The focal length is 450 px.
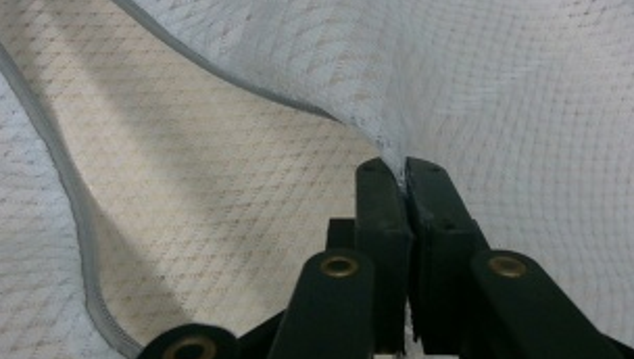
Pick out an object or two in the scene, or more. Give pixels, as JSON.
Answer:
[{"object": "mesh", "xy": [566, 92]}]

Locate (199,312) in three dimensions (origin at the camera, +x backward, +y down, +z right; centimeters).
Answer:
(-17.5, 4.9, -4.3)

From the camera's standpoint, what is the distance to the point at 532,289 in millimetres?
64

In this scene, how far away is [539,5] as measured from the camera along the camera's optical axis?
0.705 feet

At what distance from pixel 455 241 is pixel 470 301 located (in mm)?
10

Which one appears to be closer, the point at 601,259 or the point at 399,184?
the point at 399,184

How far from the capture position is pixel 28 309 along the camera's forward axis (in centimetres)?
16.4

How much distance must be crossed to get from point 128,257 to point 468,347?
143 millimetres

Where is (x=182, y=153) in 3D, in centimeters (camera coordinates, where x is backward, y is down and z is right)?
(-19.0, -1.1, -5.4)

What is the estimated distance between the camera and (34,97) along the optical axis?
18.7cm

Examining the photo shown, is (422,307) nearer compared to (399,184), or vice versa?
(422,307)

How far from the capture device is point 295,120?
19.3 cm

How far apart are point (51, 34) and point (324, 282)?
0.620ft

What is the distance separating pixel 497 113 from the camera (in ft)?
0.652

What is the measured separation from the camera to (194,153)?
190 millimetres

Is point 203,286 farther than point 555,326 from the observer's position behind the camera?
Yes

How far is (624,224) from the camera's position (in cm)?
18.8

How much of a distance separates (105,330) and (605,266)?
195 mm
